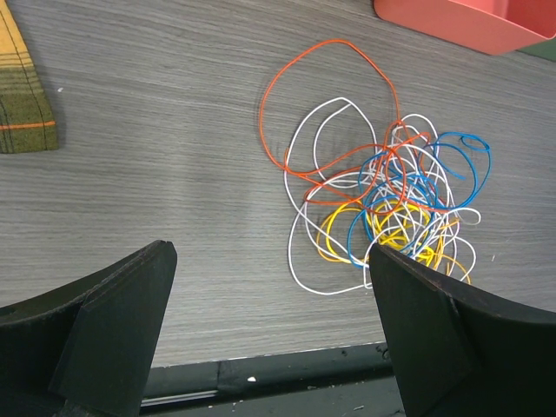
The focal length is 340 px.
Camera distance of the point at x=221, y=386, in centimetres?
32.7
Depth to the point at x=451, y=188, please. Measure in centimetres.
38.6
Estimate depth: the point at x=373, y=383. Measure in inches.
14.9
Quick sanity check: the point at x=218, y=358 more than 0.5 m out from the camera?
No
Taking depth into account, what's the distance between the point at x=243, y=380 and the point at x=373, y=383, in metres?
0.149
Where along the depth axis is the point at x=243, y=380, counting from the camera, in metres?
0.335
